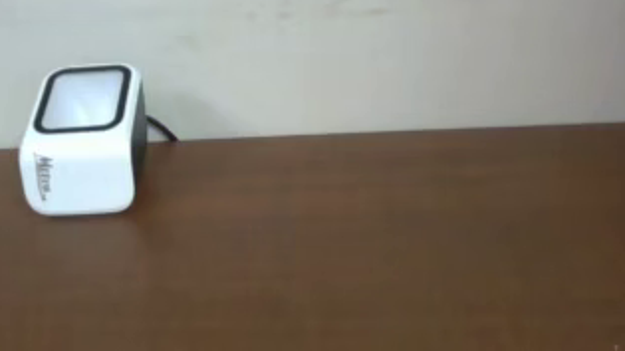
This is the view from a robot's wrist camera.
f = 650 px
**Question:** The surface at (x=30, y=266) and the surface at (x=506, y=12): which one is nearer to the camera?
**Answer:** The surface at (x=30, y=266)

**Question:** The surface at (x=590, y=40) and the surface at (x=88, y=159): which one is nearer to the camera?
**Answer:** The surface at (x=88, y=159)

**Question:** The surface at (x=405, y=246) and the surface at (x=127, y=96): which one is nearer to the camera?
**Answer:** The surface at (x=405, y=246)

